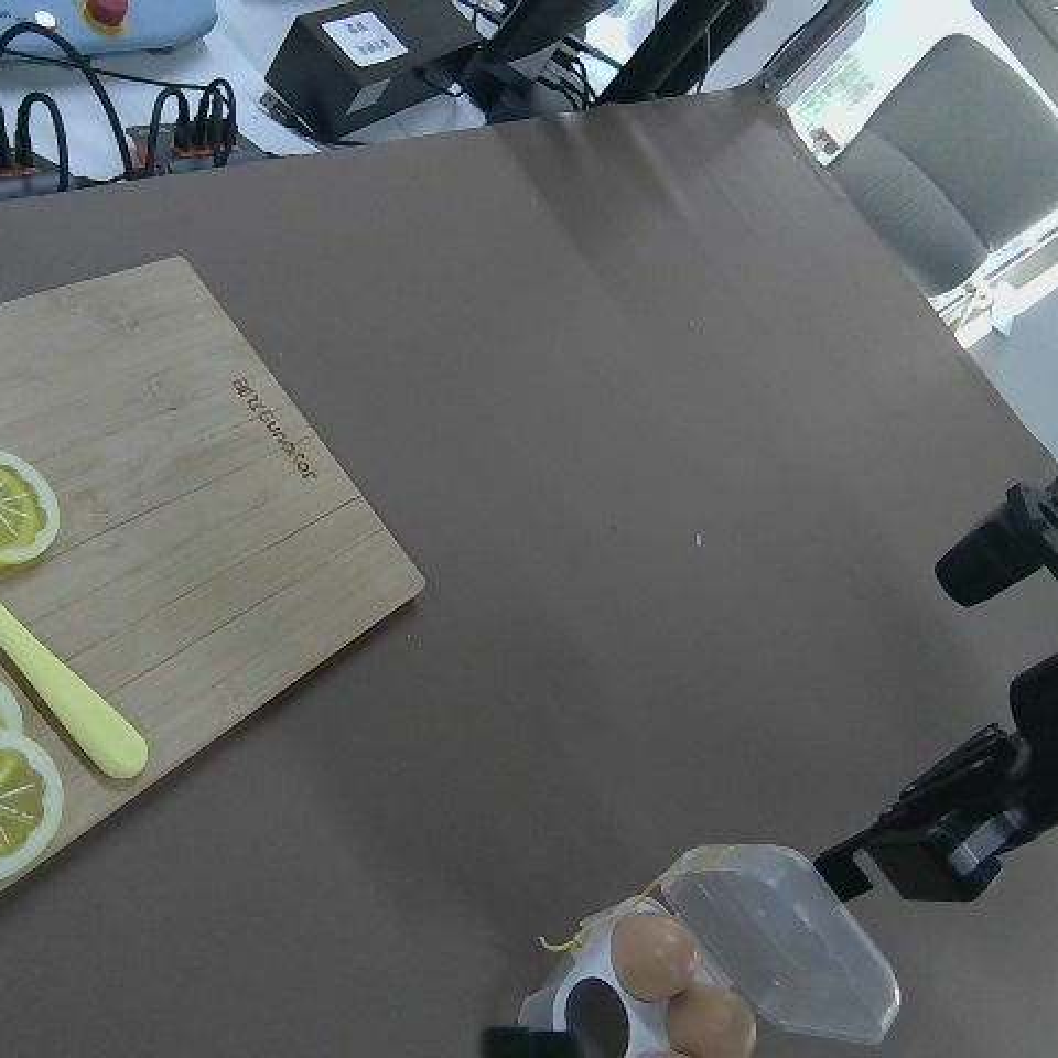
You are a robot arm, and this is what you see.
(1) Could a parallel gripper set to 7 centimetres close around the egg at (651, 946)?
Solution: Yep
